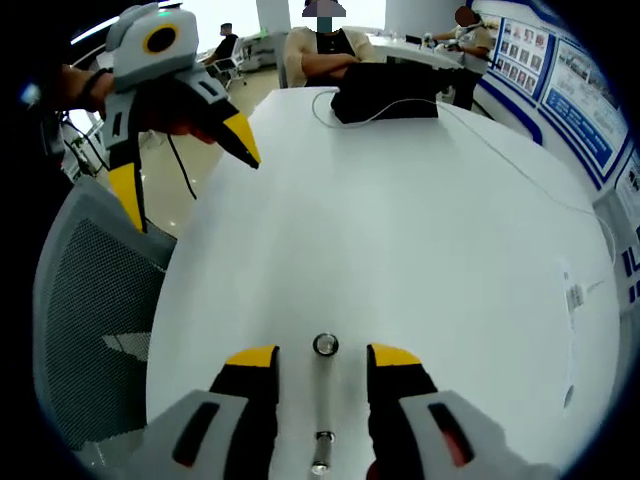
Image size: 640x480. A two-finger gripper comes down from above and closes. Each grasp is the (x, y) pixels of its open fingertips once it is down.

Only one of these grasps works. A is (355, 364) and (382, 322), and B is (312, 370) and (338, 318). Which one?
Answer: B

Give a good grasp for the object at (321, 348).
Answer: [[310, 364], [339, 324]]

